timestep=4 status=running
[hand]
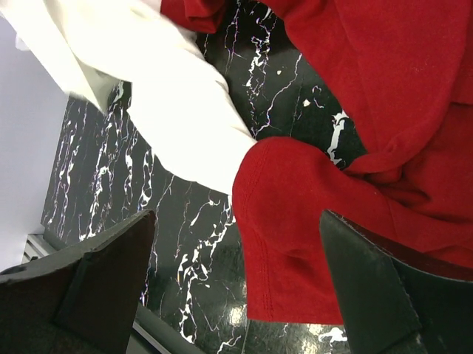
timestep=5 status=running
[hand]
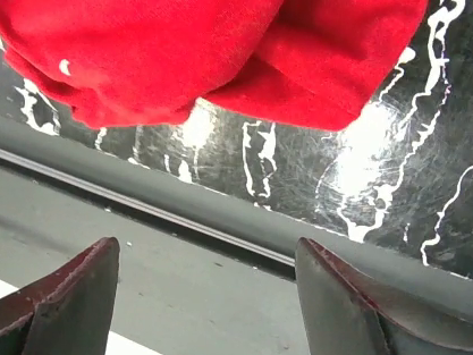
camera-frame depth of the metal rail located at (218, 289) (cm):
29.8
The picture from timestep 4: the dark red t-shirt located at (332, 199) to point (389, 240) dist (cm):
9.0
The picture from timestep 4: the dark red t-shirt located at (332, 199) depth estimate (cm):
19.0
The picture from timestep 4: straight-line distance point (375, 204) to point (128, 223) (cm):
13.7
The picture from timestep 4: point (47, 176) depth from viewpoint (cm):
66.2
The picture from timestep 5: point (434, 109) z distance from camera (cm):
20.7
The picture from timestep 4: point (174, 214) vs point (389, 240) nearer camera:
point (389, 240)
